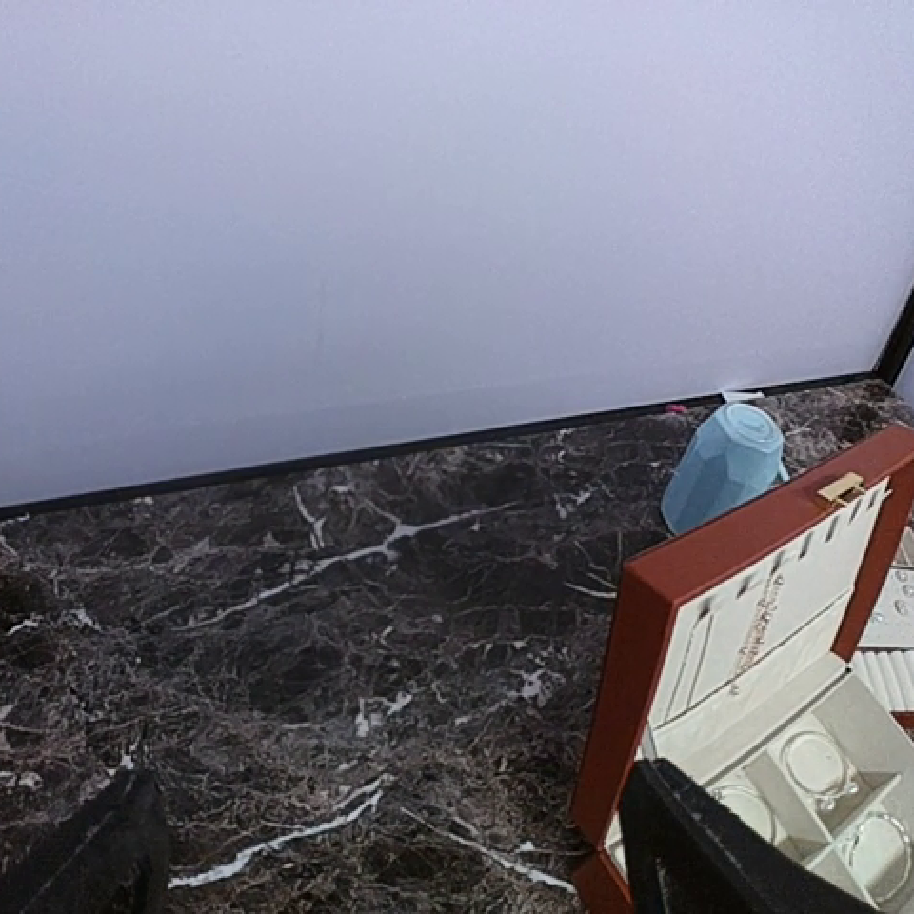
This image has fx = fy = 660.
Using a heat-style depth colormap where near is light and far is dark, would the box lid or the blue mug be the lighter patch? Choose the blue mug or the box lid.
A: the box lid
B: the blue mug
A
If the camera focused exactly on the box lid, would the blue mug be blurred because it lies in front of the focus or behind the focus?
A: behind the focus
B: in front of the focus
A
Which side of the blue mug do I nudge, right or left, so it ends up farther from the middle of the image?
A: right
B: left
B
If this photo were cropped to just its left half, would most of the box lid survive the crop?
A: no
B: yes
A
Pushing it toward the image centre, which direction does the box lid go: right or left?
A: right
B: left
B
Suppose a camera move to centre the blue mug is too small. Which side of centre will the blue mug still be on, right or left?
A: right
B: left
A
